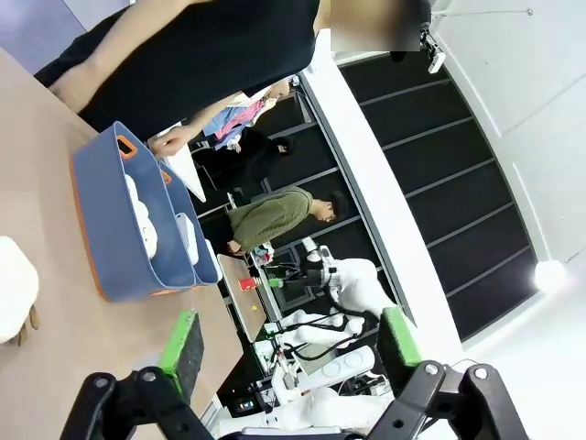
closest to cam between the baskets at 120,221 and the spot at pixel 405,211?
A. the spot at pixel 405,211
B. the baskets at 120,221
B
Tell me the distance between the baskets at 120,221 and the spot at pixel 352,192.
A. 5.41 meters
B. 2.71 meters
A
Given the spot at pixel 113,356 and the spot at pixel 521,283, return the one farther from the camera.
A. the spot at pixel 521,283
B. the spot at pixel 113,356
A
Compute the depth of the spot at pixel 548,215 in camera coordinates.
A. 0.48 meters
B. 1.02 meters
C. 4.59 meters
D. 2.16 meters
C
